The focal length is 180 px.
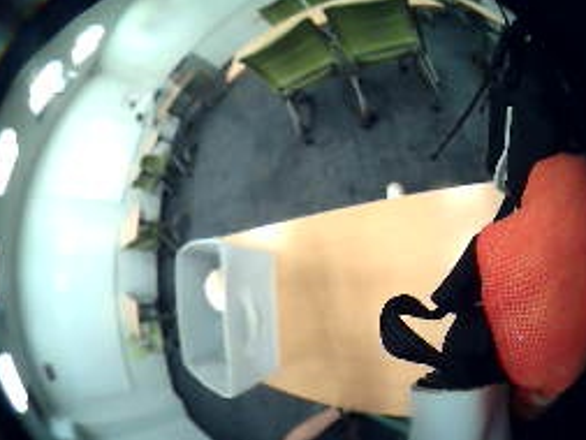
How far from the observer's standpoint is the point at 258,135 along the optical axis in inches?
69.42

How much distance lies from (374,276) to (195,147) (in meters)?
3.048

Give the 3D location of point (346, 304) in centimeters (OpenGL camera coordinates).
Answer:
(11.1, -16.9, -33.8)

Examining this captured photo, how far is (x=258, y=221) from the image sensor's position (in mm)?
1501

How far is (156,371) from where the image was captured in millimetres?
1714

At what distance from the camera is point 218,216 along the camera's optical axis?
5.852 feet

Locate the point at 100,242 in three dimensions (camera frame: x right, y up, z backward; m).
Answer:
(-2.793, -0.315, -1.687)

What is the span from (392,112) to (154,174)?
3266 mm

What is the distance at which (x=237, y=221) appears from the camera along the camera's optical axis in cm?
162.8

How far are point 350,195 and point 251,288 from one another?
95.9 cm

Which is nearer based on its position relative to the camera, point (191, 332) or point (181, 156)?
point (191, 332)

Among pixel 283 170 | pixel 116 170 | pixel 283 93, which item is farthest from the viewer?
pixel 116 170

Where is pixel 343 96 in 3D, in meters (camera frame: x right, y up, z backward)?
(0.462, 1.046, -1.331)

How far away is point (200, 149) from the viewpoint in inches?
94.21

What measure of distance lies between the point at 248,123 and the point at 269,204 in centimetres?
112.6

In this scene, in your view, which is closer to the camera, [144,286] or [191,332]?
[191,332]

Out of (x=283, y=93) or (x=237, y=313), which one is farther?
(x=283, y=93)

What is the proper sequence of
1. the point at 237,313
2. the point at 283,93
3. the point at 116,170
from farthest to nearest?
the point at 116,170, the point at 283,93, the point at 237,313

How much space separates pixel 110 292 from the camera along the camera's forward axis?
1617 mm

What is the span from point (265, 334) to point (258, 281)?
13.5cm

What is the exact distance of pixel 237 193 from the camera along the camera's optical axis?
1.716m

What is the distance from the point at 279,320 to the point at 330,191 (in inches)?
38.79

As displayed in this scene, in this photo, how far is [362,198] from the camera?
1.115m
